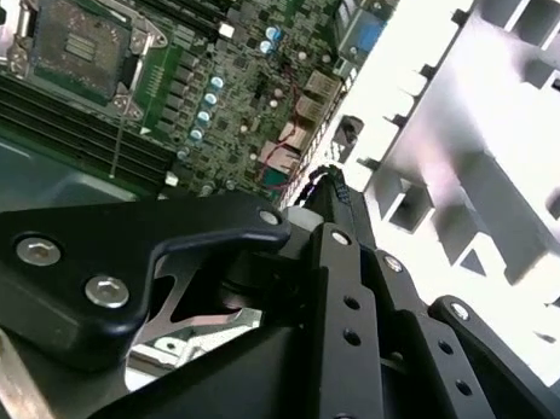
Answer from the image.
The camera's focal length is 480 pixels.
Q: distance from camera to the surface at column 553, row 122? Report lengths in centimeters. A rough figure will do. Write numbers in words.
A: Thirty-five centimetres.
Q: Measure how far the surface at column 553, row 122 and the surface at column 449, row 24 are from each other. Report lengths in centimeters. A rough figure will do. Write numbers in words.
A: Eleven centimetres.
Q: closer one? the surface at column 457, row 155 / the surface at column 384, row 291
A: The surface at column 384, row 291.
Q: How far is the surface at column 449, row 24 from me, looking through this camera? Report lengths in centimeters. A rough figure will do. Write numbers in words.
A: Thirty-three centimetres.
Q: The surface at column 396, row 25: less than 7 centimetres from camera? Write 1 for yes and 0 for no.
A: 0
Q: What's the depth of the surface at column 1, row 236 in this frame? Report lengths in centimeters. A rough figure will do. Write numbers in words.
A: Eight centimetres.
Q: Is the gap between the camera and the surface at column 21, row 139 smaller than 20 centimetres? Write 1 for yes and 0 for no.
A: 0
